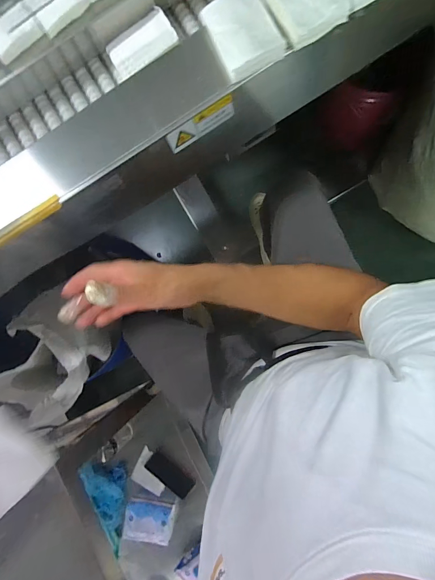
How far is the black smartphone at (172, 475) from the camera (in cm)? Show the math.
Edge pixels: (150, 456), (190, 491)
Physical span across the line of sight ≈ 16.6 cm
Span in the image = √((190 − 150)² + (491 − 456)²) = 53 px
Focal length ≈ 320 px
Depth = focal length × physical span ÷ span in the image = 320 × 16.6 ÷ 53 = 100.2 cm
